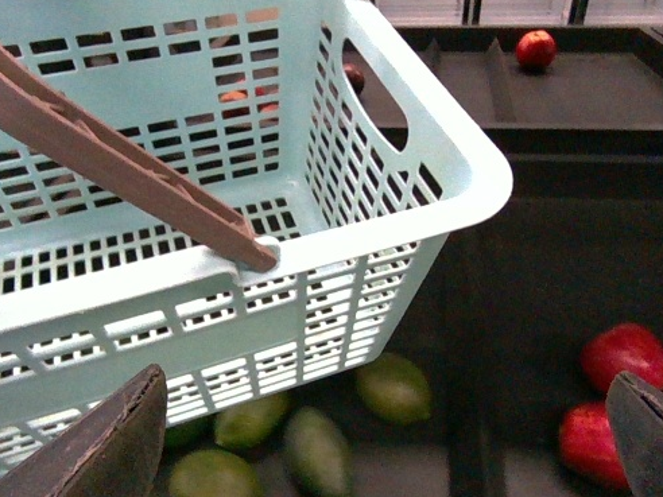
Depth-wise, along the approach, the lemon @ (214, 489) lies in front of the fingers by 17.9 cm.
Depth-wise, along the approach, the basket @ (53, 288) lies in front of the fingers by 7.9 cm.
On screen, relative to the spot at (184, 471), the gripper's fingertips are higher.
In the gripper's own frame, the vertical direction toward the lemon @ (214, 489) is down.
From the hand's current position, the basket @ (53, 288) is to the left.
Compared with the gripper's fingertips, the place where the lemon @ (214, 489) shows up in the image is lower.
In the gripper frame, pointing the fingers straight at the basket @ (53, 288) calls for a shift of 10.8 cm to the left and 2.8 cm down.
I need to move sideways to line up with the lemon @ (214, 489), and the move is 10.1 cm to the left.
